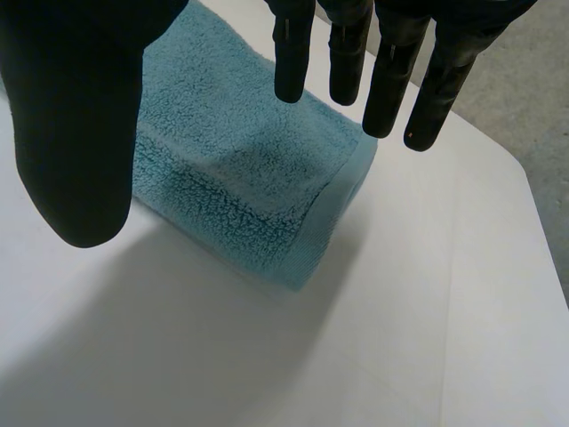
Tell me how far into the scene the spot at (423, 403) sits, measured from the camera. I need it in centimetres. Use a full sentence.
The depth of the spot at (423, 403) is 17.0 cm.
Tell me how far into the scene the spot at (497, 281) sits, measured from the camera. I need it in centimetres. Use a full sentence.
The depth of the spot at (497, 281) is 27.7 cm.
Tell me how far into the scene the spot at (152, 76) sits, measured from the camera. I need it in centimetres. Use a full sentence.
The depth of the spot at (152, 76) is 21.7 cm.
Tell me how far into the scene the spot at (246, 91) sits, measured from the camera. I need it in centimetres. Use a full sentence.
The depth of the spot at (246, 91) is 26.2 cm.
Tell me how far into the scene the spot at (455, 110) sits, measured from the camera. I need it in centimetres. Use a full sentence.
The depth of the spot at (455, 110) is 58.7 cm.
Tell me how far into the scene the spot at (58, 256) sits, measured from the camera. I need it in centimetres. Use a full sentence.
The depth of the spot at (58, 256) is 13.7 cm.
